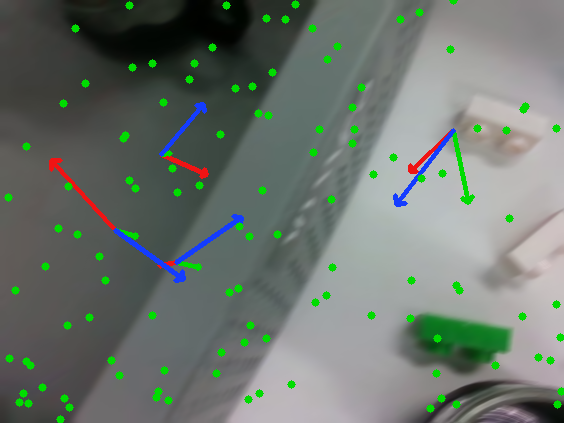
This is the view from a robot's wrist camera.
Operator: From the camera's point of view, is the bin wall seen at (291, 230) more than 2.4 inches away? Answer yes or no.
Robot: yes
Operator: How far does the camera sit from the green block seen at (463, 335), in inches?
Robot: 7.9 inches, roughly.
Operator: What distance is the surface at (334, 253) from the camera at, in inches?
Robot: Close to 9.0 inches.
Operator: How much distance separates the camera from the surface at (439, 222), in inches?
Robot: It's about 9.0 inches away.
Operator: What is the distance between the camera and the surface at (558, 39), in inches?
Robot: Estimated at 9.5 inches.
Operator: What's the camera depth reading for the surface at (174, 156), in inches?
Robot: 9.7 inches from the camera.
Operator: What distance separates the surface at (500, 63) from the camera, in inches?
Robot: About 9.5 inches.
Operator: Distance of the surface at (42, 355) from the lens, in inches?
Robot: Approximately 9.1 inches.
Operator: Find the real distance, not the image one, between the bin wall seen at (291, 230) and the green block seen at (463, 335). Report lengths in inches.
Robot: It's about 4.3 inches.
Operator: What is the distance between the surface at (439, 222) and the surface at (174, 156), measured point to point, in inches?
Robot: 4.7 inches
